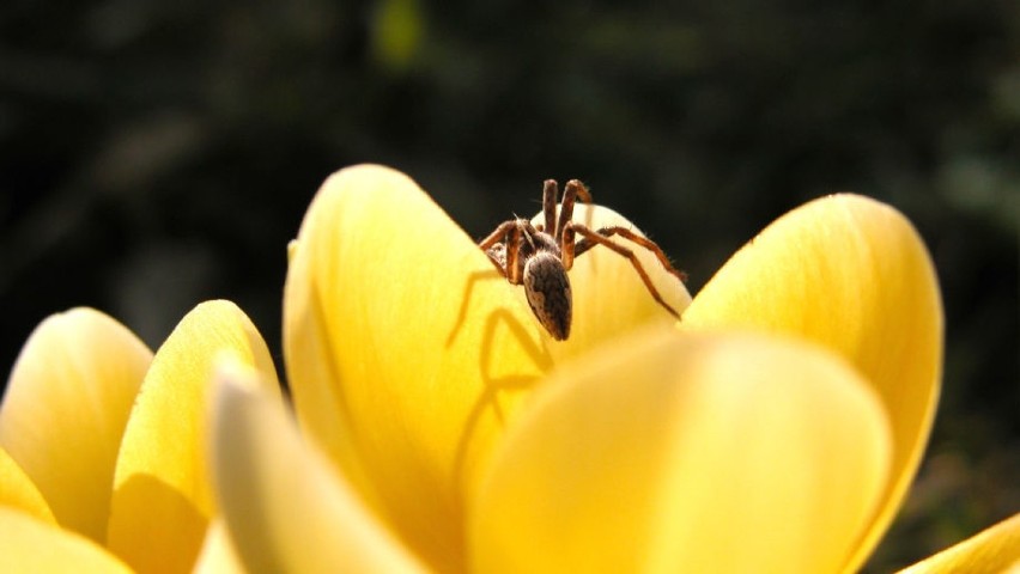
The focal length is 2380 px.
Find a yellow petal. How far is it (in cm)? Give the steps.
Pixel: (402, 349)
Edge pixels: (363, 166), (449, 568)
Size in the image = √((449 − 363)² + (568 − 166)²) = 411 px
True size ≈ 2.4 cm
Depth = focal length × true size / size in the image = 2380 × 2.4 / 411 = 13.9 cm
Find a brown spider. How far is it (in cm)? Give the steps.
Pixel: (559, 254)
Edge pixels: (478, 244), (686, 278)
Size in the image = √((686 − 478)² + (278 − 244)²) = 211 px
True size ≈ 1.6 cm
Depth = focal length × true size / size in the image = 2380 × 1.6 / 211 = 18.0 cm
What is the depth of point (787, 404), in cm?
11.9
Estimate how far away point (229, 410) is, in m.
0.116
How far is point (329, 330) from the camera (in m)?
0.135
